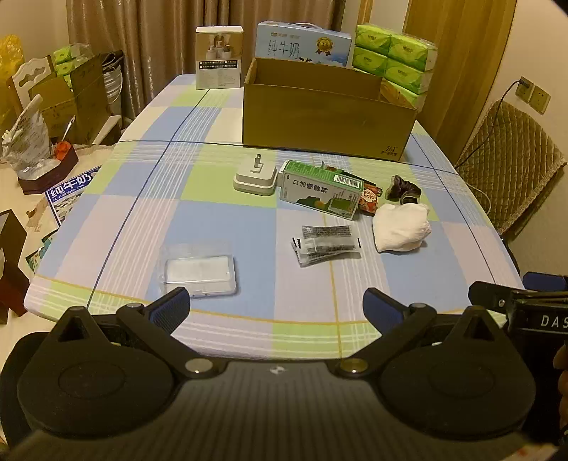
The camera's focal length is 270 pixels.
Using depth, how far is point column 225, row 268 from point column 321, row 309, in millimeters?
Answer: I'd say 121 millimeters.
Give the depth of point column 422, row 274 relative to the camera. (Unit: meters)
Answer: It's 0.329 meters away.
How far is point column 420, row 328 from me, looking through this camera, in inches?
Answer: It's about 2.9 inches away.
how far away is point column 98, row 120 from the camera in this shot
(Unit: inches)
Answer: The camera is 42.5 inches from point column 98, row 120.
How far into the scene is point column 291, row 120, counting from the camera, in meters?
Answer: The depth is 0.453 meters.
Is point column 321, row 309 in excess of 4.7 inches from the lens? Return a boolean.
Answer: true
